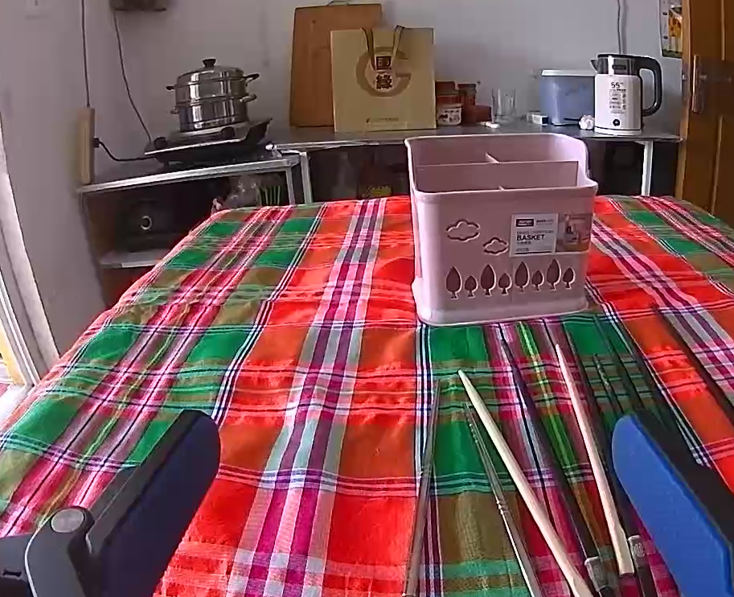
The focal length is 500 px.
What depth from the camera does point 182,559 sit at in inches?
8.05

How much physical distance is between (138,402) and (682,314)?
0.442m

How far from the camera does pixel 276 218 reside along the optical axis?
2.309 feet

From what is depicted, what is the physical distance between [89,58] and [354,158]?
3.230 ft

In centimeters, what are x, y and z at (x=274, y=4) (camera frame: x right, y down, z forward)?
(-35.7, -104.1, 152.7)

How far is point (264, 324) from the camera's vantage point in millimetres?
417

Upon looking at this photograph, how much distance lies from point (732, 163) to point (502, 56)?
0.891 metres

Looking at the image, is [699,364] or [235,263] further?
[235,263]

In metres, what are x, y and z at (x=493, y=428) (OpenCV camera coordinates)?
(0.072, 0.077, 0.276)

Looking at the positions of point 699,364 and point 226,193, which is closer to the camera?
point 699,364

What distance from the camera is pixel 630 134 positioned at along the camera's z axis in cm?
120.4

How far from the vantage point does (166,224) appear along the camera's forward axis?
1.509m

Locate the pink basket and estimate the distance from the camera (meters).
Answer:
(501, 232), 0.369 meters

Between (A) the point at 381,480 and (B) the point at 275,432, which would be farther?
(B) the point at 275,432

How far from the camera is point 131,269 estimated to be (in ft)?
5.132

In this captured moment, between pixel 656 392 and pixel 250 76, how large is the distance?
1446mm

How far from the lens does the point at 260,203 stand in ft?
4.609

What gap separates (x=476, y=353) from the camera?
35.7 cm
